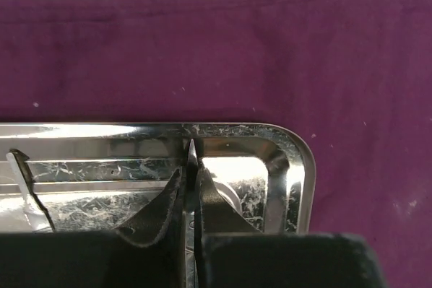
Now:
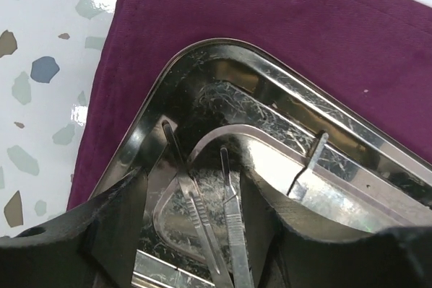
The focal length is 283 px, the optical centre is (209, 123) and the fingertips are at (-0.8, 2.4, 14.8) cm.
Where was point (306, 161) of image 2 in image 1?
[19, 187]
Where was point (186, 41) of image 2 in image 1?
out of view
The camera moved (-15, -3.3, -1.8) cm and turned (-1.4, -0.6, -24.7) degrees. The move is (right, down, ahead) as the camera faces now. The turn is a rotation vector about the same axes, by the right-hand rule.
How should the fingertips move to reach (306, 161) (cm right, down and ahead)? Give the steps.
In image 1: (19, 187)
Lens distortion: small
Corrected for the turn = (19, 187) rotated by (1.4, 0.6, 24.7) degrees = (16, 96)
Disparity in x = 16 - 306 = -290 px
Pixels from centre = 16 - 209 = -193 px
Depth = (focal length · move right - pixels from centre · move ahead) / disparity = (283 · (-15) - (-193) · (-1.8)) / (-290) = (-4245 - 347.4) / (-290) = -4592.4 / (-290) = 15.8 cm
Right of the camera = (x - centre x) · depth / focal length = (306 - 209) · 15.8 / 283 = 5.4 cm
Down from the camera = (y - centre y) · depth / focal length = (161 - 123) · 15.8 / 283 = 2.1 cm
Offset = (right, down, depth) - fingertips = (5.4, 2.1, 15.8) - (-0.8, 2.4, 14.8) = (6.2, -0.3, 1.0) cm
Between the fingers? no
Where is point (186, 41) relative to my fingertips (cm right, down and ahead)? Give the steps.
In image 1: out of view, so can't triangulate
Depth ≈ 13.5 cm
Right of the camera = (x - centre x) · depth / focal length = (186 - 209) · 13.5 / 283 = -1.1 cm
Down from the camera = (y - centre y) · depth / focal length = (41 - 123) · 13.5 / 283 = -3.9 cm
Offset = (right, down, depth) - fingertips = (-1.1, -3.9, 13.5) - (-0.8, 2.4, 14.8) = (-0.3, -6.3, -1.3) cm
Between the fingers? no
